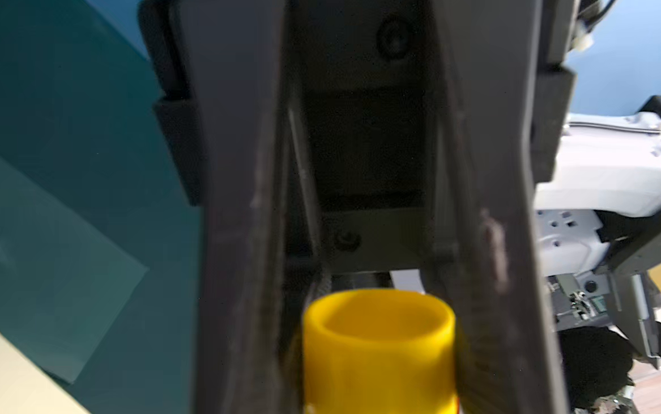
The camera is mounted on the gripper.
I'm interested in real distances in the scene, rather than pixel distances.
Pixel [643, 191] lies at a distance from pixel [656, 20] of about 423 mm.
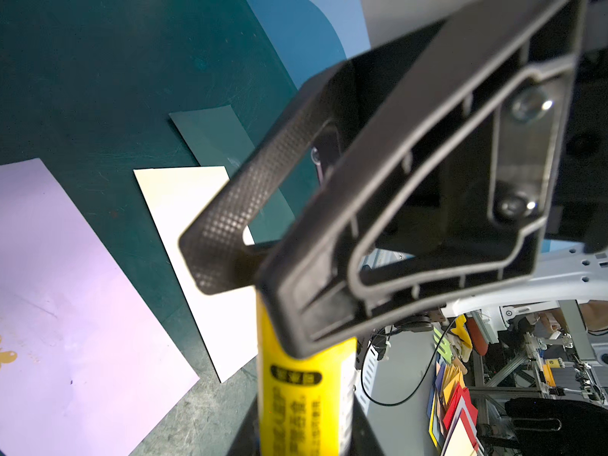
Pixel [306, 28] lies at a distance from pixel [76, 142] of about 474 mm.
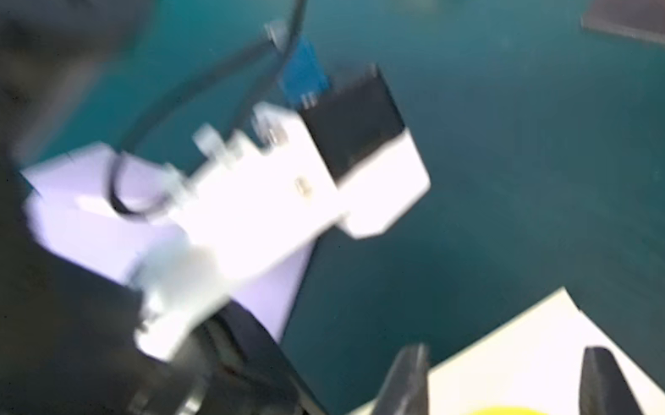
Pixel [494, 6] lies at a distance from pixel [634, 225] of about 193 mm.
